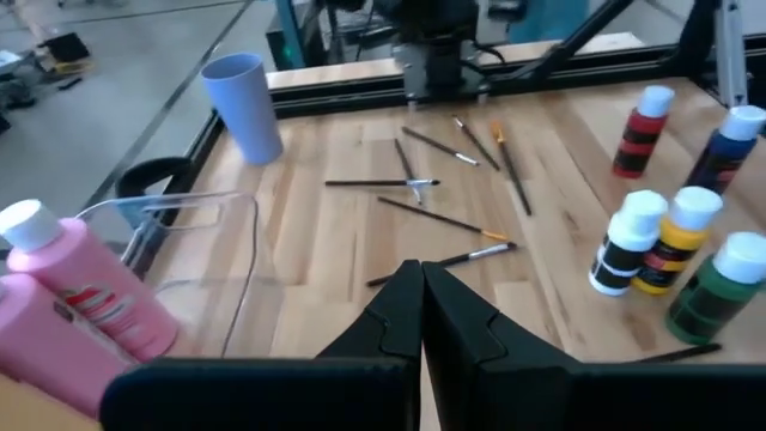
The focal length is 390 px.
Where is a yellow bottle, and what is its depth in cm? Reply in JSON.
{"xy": [698, 202], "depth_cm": 27.4}
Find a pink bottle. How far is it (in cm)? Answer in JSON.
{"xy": [60, 253], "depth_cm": 25.1}
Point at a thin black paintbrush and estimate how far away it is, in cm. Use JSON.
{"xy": [504, 247], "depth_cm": 38.7}
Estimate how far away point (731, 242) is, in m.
0.249
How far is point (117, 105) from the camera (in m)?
2.851
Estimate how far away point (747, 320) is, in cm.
30.9
